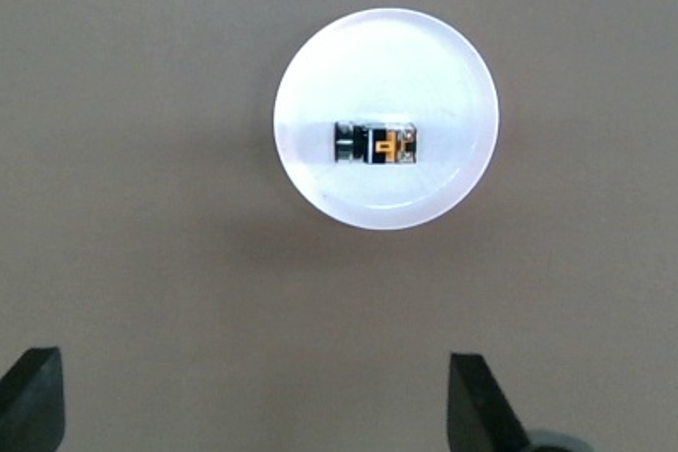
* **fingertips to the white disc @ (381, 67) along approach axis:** 39 cm.
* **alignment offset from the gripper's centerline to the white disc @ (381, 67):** Right by 8 cm / up by 7 cm.
